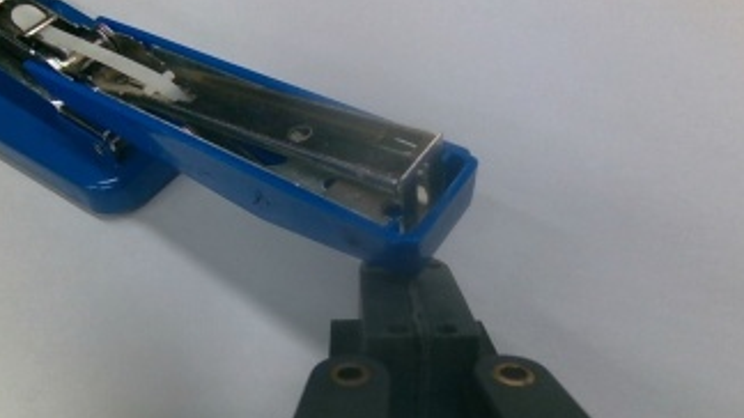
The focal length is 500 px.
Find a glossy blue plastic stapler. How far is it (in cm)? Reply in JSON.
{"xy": [106, 106], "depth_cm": 11.8}
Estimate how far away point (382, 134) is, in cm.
8.5
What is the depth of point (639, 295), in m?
0.126
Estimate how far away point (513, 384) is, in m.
0.066
